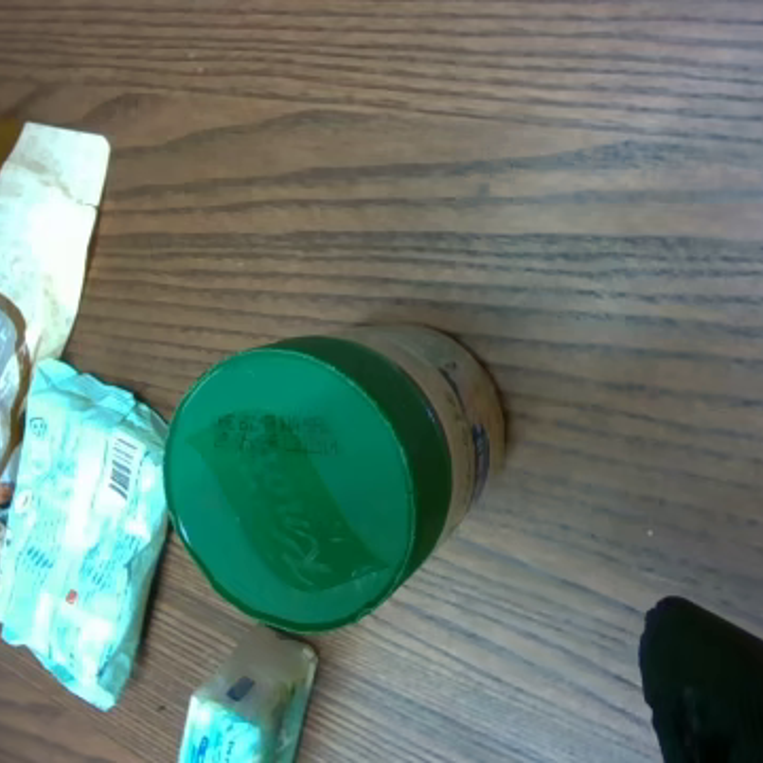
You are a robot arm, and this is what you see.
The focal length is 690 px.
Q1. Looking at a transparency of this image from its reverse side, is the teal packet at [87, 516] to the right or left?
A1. right

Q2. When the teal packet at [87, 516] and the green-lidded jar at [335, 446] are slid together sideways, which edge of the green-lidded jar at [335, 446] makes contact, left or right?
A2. left

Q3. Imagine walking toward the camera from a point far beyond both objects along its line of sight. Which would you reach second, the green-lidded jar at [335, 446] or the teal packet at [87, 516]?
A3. the green-lidded jar

